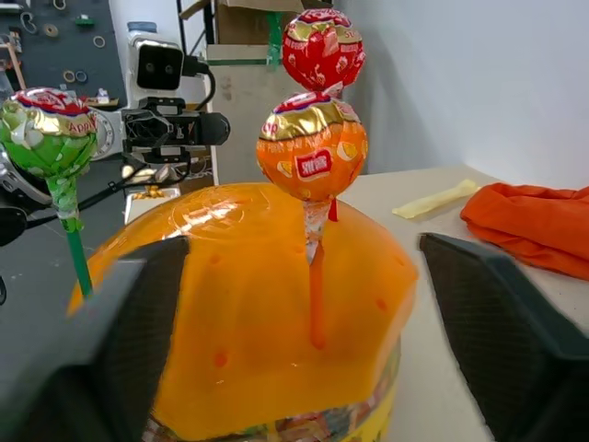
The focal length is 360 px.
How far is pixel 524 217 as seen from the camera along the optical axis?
48.8 centimetres

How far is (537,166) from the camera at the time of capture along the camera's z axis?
712 mm

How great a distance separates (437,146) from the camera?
98.7 cm

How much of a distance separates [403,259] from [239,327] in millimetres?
76

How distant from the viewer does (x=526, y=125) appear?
2.377 ft

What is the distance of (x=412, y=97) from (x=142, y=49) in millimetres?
923

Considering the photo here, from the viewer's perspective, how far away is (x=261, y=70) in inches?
39.96

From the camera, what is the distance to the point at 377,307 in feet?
0.42

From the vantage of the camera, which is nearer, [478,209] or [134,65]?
[134,65]

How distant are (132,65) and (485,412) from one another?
339mm

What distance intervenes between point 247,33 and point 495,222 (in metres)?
0.82

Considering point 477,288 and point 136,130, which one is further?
point 136,130

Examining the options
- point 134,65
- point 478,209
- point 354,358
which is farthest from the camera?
point 478,209

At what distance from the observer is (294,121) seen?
0.292ft

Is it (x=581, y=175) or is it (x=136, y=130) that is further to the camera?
(x=581, y=175)

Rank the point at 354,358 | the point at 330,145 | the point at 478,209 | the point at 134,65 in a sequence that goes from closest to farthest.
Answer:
1. the point at 330,145
2. the point at 354,358
3. the point at 134,65
4. the point at 478,209

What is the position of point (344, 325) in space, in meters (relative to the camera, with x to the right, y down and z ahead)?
(0.019, 0.035, 0.120)

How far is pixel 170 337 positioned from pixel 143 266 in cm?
2.1

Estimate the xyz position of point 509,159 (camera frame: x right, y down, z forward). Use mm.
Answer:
(480, -132, 775)

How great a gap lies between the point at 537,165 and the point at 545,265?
1.105 ft

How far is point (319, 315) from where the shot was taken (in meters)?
0.12

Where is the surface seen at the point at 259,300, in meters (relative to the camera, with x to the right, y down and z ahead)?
(-0.010, 0.027, 0.124)

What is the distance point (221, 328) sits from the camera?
4.76 inches
